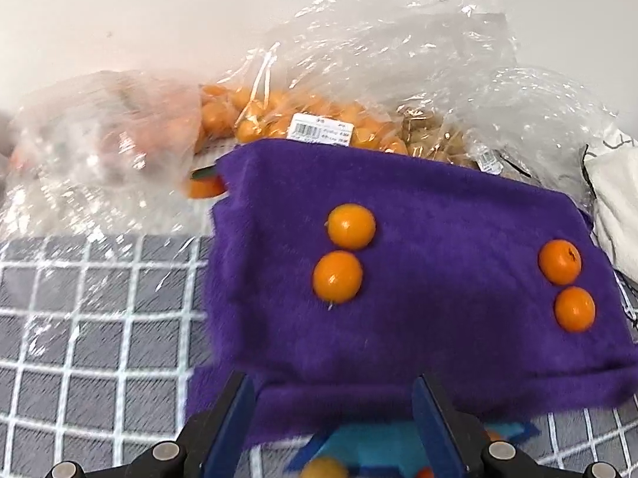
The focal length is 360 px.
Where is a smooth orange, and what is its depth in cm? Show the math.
Position in the image: (337, 274)
Edges: (337, 251), (337, 303)
Size in the image = 303 - 251 = 52 px
Physical size ≈ 3.4 cm
Depth = focal length * physical size / size in the image = 360 * 3.4 / 52 = 23.5 cm
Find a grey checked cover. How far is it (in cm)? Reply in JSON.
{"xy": [65, 348], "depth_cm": 19.2}
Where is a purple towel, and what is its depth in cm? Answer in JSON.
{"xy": [455, 297], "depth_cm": 26.6}
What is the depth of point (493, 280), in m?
0.283
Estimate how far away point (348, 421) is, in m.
0.197
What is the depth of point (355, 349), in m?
0.229
